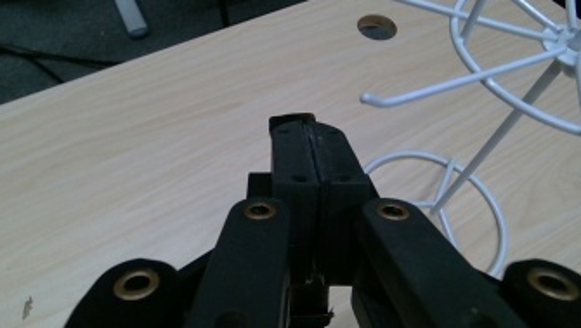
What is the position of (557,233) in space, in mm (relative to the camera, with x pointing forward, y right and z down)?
(341, 237, 62)

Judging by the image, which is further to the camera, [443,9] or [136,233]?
[136,233]

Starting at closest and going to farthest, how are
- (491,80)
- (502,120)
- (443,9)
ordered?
(491,80) < (443,9) < (502,120)

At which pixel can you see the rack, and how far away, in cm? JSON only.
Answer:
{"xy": [552, 51], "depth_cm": 15.7}

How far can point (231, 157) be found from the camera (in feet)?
1.20

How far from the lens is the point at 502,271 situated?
12.51 inches

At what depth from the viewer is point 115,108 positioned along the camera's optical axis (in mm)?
389

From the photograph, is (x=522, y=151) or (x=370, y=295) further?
(x=522, y=151)

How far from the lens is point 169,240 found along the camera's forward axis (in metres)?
0.32

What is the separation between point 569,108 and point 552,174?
9.9 centimetres

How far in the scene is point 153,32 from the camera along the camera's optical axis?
1.39 m

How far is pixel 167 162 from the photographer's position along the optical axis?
0.36 meters

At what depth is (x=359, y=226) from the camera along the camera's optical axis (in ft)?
0.27

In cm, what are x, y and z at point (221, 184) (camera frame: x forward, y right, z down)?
(34.9, -6.5, 1.9)

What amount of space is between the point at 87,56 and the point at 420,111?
1.29m

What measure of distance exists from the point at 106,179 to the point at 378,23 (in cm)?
37.5

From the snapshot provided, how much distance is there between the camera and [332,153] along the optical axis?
101 millimetres

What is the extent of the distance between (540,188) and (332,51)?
26.1 centimetres
